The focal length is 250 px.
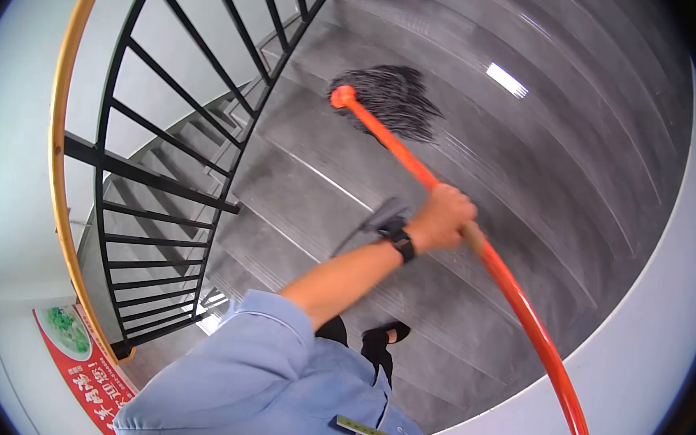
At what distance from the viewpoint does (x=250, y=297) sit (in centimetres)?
25.5

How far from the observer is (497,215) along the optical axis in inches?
33.76

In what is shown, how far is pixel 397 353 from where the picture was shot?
1087mm

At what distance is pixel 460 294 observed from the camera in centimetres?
97.3

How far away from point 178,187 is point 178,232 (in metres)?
1.615

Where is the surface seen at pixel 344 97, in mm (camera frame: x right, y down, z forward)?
(-8, -371, 720)

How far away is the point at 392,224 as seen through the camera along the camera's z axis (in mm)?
341

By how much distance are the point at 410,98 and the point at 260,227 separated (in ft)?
2.918

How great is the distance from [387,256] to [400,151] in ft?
0.881

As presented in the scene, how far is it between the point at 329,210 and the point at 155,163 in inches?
89.02

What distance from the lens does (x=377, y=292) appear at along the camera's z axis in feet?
3.266

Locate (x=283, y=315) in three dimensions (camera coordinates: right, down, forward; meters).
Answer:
(-0.065, 0.101, 0.239)

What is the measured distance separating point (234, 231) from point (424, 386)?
130.1 cm

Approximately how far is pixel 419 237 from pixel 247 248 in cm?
104.3

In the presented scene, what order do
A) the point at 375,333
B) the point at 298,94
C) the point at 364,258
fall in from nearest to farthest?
the point at 364,258
the point at 298,94
the point at 375,333

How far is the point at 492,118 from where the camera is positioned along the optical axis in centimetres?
74.9

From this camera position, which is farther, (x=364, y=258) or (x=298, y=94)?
(x=298, y=94)

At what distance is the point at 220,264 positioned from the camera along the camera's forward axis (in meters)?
1.283

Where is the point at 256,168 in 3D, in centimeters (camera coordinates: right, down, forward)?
(-41.5, -21.9, 107.6)

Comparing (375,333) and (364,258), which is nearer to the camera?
(364,258)

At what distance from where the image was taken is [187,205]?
1.800 m

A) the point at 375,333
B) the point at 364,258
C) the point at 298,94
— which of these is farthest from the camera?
the point at 375,333
